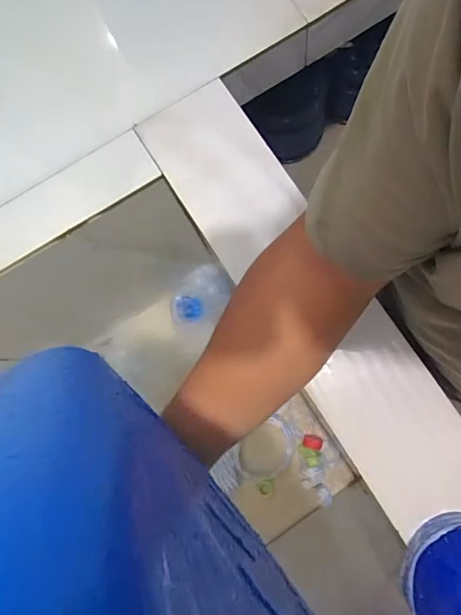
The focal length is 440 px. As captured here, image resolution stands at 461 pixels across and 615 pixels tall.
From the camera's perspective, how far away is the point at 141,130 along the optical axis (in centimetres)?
55.5

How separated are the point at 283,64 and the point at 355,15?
0.127m

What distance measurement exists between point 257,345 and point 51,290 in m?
0.621

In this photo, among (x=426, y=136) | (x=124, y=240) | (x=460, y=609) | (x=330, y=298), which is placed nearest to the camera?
(x=426, y=136)

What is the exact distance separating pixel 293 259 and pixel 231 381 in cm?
10.6

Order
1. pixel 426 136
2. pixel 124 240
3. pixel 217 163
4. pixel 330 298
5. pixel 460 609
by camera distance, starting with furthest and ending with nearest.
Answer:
pixel 124 240
pixel 217 163
pixel 460 609
pixel 330 298
pixel 426 136

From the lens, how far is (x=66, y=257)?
83.1 centimetres

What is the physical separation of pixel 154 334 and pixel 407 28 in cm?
85.5

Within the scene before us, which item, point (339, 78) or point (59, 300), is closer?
point (59, 300)

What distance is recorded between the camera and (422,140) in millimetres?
213

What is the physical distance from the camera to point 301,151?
1.356 m

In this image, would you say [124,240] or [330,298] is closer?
[330,298]

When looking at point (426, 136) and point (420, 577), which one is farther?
point (420, 577)

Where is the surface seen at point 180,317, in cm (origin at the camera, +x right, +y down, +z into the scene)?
(-9.6, 1.3, 93.0)

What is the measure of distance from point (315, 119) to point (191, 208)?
83.7cm

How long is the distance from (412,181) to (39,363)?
0.286 m

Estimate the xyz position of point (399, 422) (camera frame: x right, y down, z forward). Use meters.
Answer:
(0.193, 0.128, 0.502)

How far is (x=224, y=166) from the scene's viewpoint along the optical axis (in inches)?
21.85

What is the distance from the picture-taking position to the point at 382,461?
0.504 metres

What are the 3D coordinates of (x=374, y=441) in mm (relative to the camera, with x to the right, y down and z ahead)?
(166, 149, 508)

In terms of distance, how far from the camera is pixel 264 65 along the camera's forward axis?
23.02 inches

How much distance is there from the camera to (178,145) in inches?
21.89

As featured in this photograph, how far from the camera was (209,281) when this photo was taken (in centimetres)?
94.7
